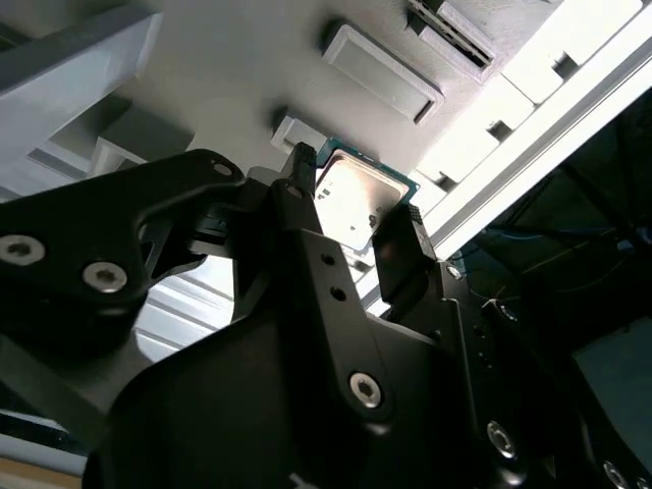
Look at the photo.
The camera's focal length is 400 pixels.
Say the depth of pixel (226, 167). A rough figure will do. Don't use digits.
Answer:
eleven centimetres
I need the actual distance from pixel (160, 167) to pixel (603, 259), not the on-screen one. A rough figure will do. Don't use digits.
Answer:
one hundred fifty-nine centimetres
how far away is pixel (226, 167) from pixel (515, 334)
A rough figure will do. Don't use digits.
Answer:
nine centimetres
